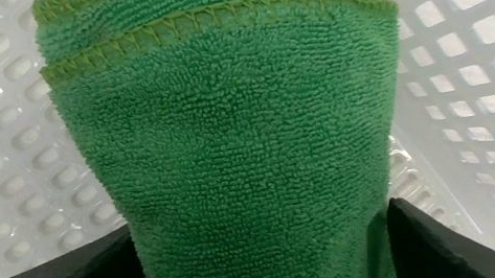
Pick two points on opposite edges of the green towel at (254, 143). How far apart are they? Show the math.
Physical span ≈ 6.8 cm
Endpoints: (83, 154), (389, 135)
Span in the image = √((389 - 83)² + (154 - 135)²) = 307 px
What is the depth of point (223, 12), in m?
0.073
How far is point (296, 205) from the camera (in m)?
0.086
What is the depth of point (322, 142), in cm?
8.6
